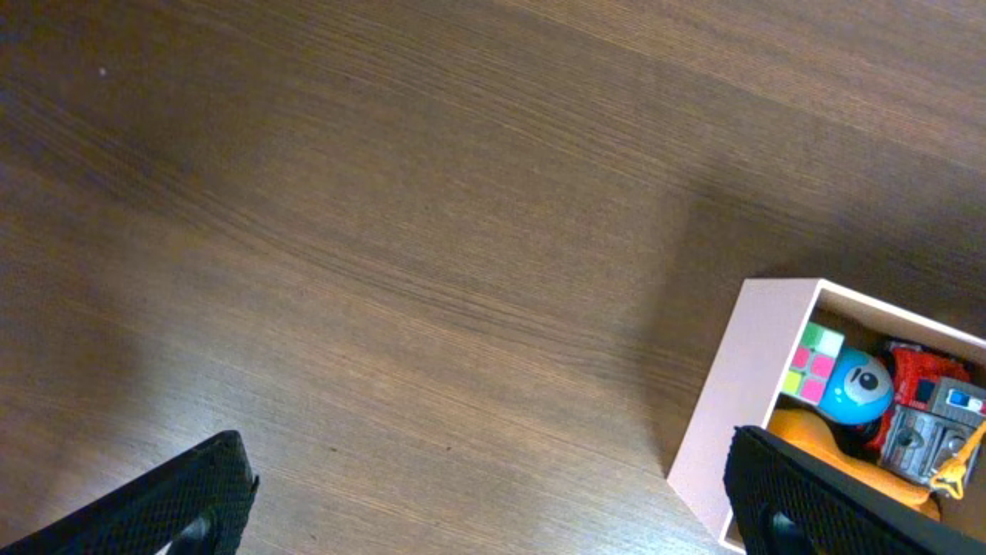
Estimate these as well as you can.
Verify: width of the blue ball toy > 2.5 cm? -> yep
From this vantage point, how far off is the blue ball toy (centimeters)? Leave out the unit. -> 37
